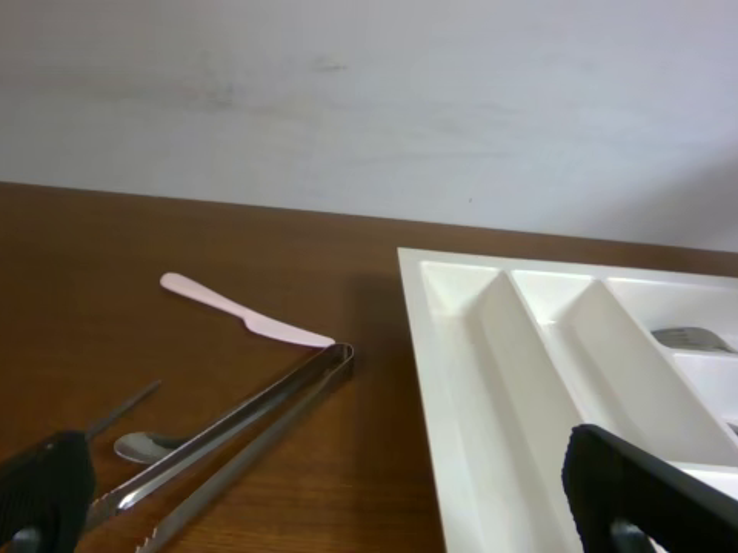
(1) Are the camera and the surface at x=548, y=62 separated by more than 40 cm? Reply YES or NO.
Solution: YES.
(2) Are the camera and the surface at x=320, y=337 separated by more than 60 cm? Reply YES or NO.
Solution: NO.
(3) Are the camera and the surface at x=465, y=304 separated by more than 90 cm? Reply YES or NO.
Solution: NO.
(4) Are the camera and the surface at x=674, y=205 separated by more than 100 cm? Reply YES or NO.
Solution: NO.
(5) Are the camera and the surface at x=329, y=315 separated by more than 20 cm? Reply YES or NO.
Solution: YES.
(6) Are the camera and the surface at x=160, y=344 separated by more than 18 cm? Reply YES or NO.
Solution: YES.
